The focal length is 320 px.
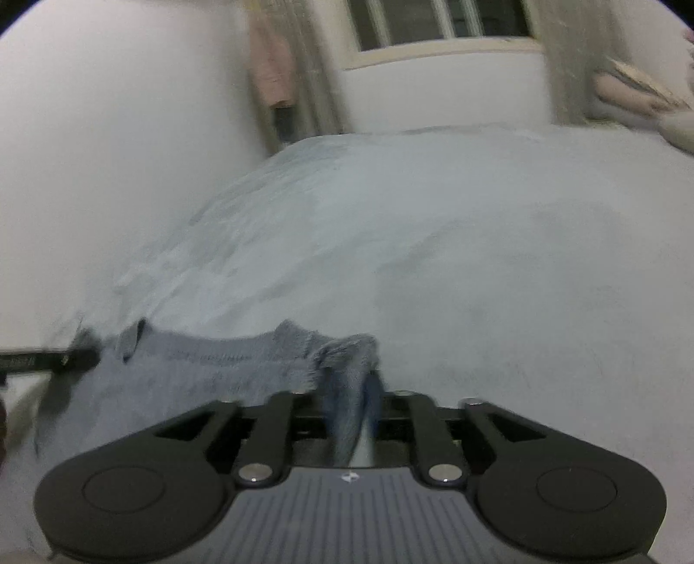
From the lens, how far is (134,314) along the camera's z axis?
0.290 m

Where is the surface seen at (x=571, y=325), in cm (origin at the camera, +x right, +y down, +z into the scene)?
(12.5, 1.1, 15.3)

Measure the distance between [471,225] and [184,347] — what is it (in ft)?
0.839

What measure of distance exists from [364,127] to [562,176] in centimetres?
187.8

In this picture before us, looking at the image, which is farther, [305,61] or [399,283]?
[305,61]

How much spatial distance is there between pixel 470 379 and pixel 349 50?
243.0 cm

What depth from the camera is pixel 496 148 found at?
1.628ft

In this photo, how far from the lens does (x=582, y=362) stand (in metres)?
0.131

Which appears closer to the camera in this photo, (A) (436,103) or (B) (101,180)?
(B) (101,180)

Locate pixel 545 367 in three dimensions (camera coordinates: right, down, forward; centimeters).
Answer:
(9.6, 3.1, 13.7)

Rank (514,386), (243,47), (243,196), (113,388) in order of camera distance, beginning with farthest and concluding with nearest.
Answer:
(243,47) → (243,196) → (113,388) → (514,386)

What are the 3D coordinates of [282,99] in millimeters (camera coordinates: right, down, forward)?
(-382, -1206, 1647)

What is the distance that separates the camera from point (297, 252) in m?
0.311

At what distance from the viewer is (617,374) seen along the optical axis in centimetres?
11.8

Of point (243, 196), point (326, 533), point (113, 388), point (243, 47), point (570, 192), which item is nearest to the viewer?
point (326, 533)

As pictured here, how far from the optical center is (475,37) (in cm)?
156.6

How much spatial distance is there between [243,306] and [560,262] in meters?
0.242

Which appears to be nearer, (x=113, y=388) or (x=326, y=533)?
(x=326, y=533)

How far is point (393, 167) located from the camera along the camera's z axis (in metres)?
0.495

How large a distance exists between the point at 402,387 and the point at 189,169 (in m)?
1.507

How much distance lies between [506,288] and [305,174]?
506 millimetres

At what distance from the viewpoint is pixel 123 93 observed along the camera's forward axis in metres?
0.896

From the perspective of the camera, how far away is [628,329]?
135 millimetres
